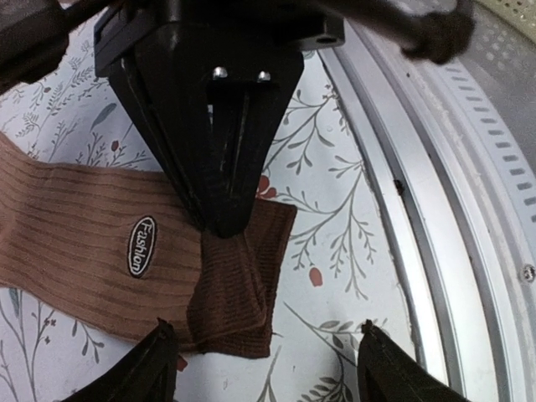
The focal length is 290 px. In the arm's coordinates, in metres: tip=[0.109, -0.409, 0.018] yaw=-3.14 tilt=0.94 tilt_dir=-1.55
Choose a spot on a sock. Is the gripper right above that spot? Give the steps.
Sock: at (101, 242)
Spot straight below the gripper: (267, 341)
Offset right in the image ~ -0.079 m
Offset up in the image ~ 0.039 m
Image right, in the arm's axes = (cos(yaw), sin(yaw)) = (cos(-3.14), sin(-3.14)) = (-1.000, -0.002)
Image up, in the arm's axes = (-sin(yaw), cos(yaw)) = (0.002, -1.000)
Move = offset right * image right + offset up * image up = -0.079 * (-1.000, -0.002) + 0.039 * (0.002, -1.000) = (0.079, -0.039) m
New position = tip + move = (0.109, -0.409) + (0.079, -0.039) = (0.188, -0.448) m
Distance to move = sqrt(0.079**2 + (-0.039)**2) = 0.088 m
Lined up (within 0.02 m)? 0.088 >= 0.02, so no
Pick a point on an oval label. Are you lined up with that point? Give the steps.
Oval label: at (142, 240)
Spot straight below the gripper: (267, 341)
Offset right in the image ~ -0.055 m
Offset up in the image ~ 0.040 m
Image right, in the arm's axes = (cos(yaw), sin(yaw)) = (cos(-3.14), sin(-3.14)) = (-1.000, -0.002)
Image up, in the arm's axes = (-sin(yaw), cos(yaw)) = (0.002, -1.000)
Move = offset right * image right + offset up * image up = -0.055 * (-1.000, -0.002) + 0.040 * (0.002, -1.000) = (0.055, -0.040) m
New position = tip + move = (0.109, -0.409) + (0.055, -0.040) = (0.164, -0.449) m
Distance to move = sqrt(0.055**2 + (-0.040)**2) = 0.068 m
Lined up (within 0.02 m)? 0.068 >= 0.02, so no
